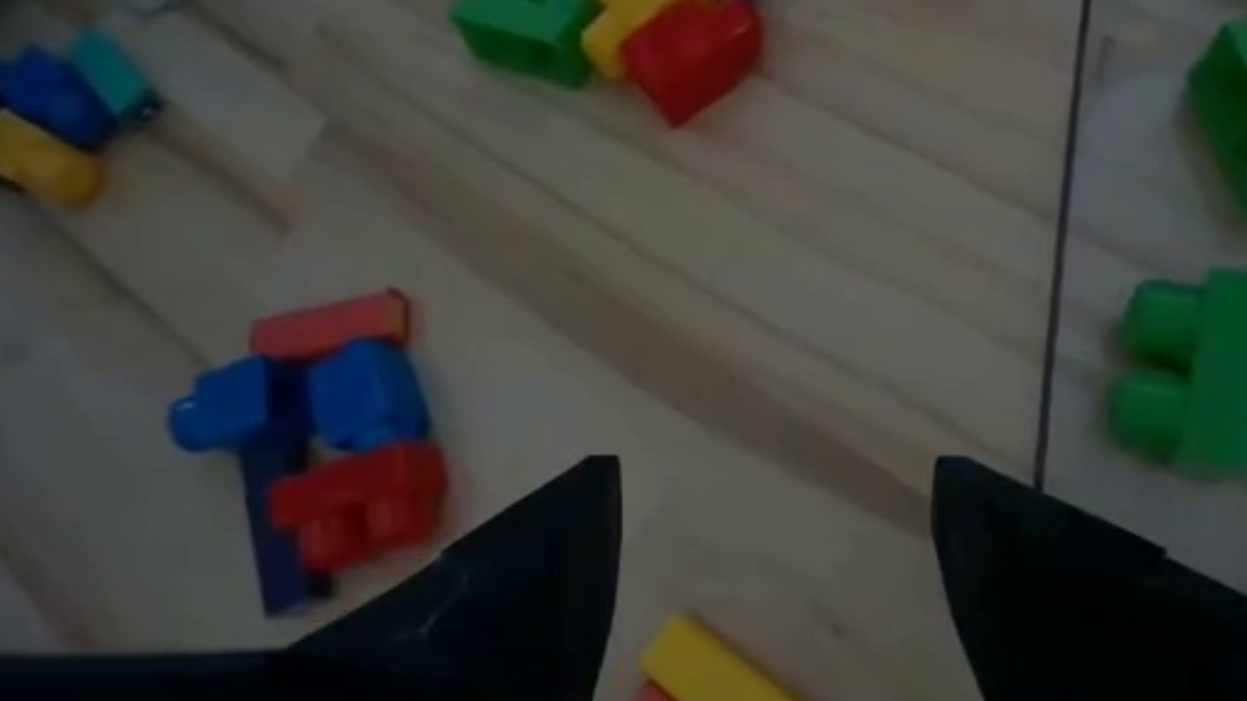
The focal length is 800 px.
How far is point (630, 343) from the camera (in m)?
0.342
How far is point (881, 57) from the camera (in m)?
0.350
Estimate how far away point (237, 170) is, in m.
0.425
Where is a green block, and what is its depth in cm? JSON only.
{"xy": [1196, 325], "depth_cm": 26.0}
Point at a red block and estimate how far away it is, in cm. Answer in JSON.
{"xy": [692, 52], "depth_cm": 33.7}
